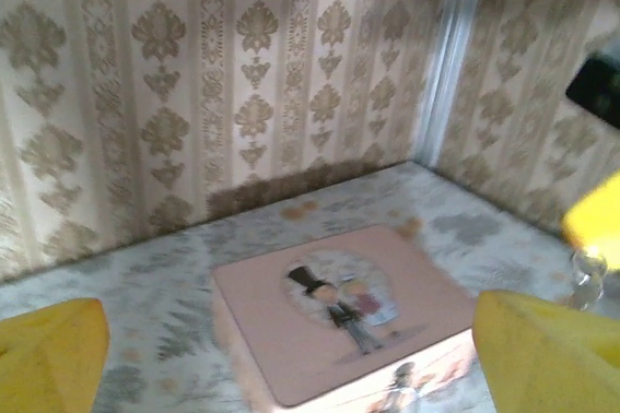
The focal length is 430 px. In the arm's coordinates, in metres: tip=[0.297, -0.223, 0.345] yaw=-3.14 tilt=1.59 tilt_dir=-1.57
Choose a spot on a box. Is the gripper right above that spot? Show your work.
Box: pixel (343, 317)
Where the gripper would land: below the image
Offset right in the image: about 0.080 m
Offset up in the image: about 0.240 m
Image right, in the arm's axes = (cos(yaw), sin(yaw)) = (cos(-3.14), sin(-3.14)) = (-1.000, -0.002)
Image up, in the arm's axes = (-sin(yaw), cos(yaw)) = (0.002, -1.000)
Move = offset right * image right + offset up * image up = 0.080 * (-1.000, -0.002) + 0.240 * (0.002, -1.000) = (-0.080, -0.240) m
New position = tip + move = (0.297, -0.223) + (-0.080, -0.240) = (0.217, -0.463) m
Distance to move = sqrt((-0.080)^2 + (-0.240)^2) = 0.253 m
Lined up (within 0.02 m)? 0.253 >= 0.02, so no
